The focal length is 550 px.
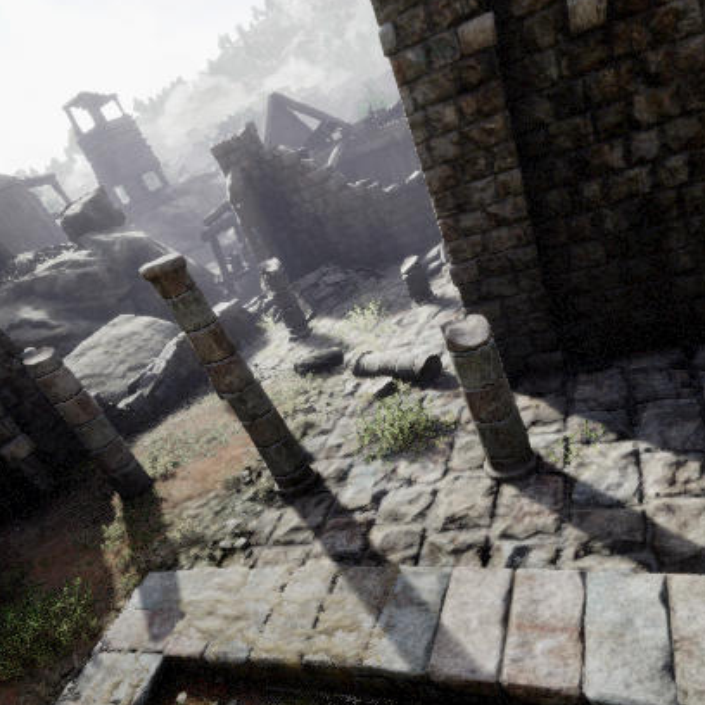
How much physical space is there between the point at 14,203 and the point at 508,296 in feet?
137

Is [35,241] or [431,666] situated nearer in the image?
[431,666]

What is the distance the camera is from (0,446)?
33.5 ft

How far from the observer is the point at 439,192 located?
826 centimetres

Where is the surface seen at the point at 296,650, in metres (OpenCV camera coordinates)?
(-0.58, 3.07, 5.36)

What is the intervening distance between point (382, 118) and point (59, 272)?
14.4 m

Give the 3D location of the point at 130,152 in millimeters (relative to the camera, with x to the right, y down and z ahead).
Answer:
(-17757, -15636, 47424)

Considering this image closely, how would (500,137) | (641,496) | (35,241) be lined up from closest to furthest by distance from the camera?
1. (641,496)
2. (500,137)
3. (35,241)

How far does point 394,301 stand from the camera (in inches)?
617

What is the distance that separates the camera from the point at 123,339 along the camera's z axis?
18084mm

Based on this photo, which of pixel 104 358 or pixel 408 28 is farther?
pixel 104 358

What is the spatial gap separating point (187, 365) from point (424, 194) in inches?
364

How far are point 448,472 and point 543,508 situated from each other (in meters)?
1.62

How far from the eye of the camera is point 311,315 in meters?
17.3

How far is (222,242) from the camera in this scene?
36.1m

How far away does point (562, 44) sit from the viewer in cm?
722

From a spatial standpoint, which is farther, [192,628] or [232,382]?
[232,382]

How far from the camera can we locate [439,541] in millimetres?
6480

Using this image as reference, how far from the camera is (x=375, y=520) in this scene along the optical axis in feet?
24.0

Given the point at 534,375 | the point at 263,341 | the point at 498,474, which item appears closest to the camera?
the point at 498,474

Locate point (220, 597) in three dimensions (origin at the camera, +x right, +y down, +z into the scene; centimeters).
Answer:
(-163, 305, 658)

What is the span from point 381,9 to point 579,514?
21.5 feet

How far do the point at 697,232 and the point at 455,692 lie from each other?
6693 mm
